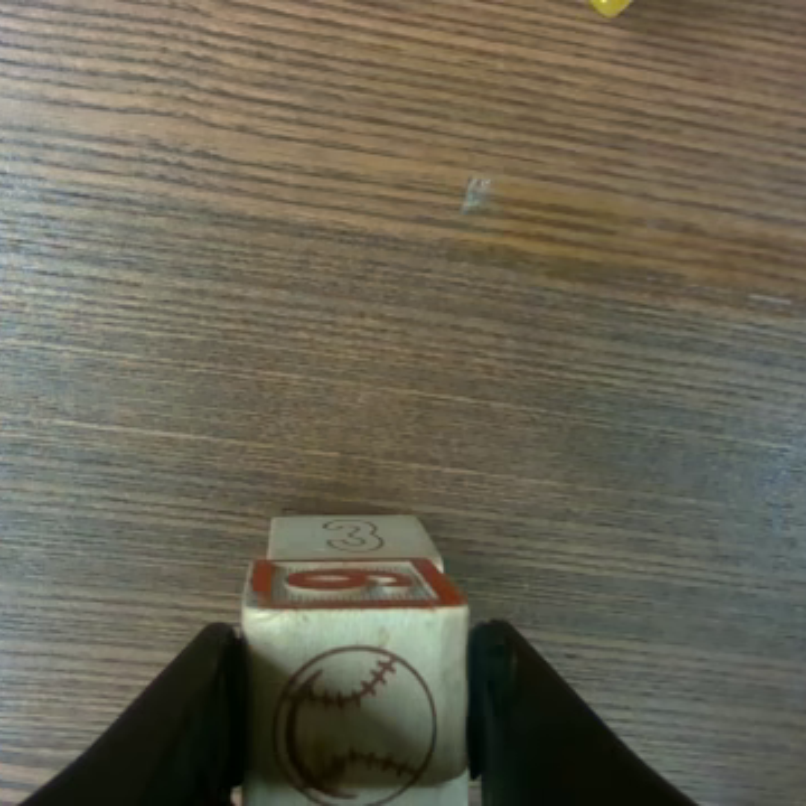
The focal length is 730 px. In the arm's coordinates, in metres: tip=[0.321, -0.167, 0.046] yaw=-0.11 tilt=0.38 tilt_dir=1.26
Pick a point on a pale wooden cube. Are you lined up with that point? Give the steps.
Pale wooden cube: at (352, 625)
Going straight down, the gripper lands at: (354, 661)
Gap right in the image ≈ -0.001 m
Gap up in the image ≈ 0.006 m
Image right, in the arm's axes = (cos(yaw), sin(yaw)) = (cos(-0.11), sin(-0.11)) = (0.994, -0.110)
Image up, in the arm's axes = (-sin(yaw), cos(yaw)) = (0.110, 0.994)
Move = gap right × image right + gap up × image up = -0.001 × (0.994, -0.110) + 0.006 × (0.110, 0.994) = (0.000, 0.006) m
Target = tip + move = (0.321, -0.167) + (0.000, 0.006) = (0.321, -0.161) m
Distance to move = √(0.000² + 0.006²) = 0.006 m
Lined up (within 0.02 m)? 0.006 < 0.02, so yes
